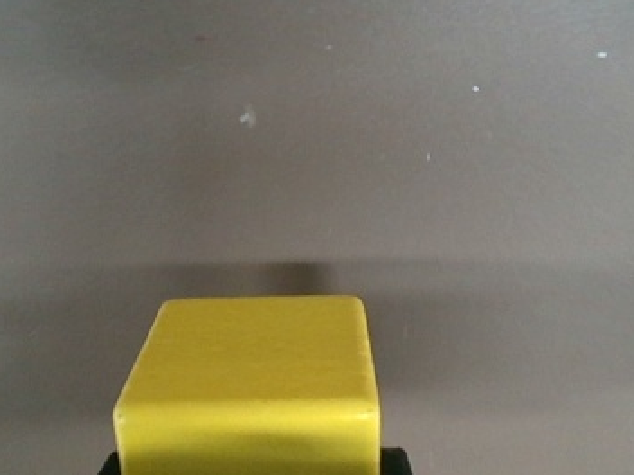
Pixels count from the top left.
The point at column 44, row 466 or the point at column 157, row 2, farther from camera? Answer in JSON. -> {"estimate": "point at column 44, row 466"}
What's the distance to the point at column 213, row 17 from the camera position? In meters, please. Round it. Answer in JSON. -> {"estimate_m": 0.17}
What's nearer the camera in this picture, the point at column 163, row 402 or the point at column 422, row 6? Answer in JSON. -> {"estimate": "point at column 163, row 402"}
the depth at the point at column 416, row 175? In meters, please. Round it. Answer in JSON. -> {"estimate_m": 0.19}
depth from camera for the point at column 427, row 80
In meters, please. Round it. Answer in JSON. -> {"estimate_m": 0.18}
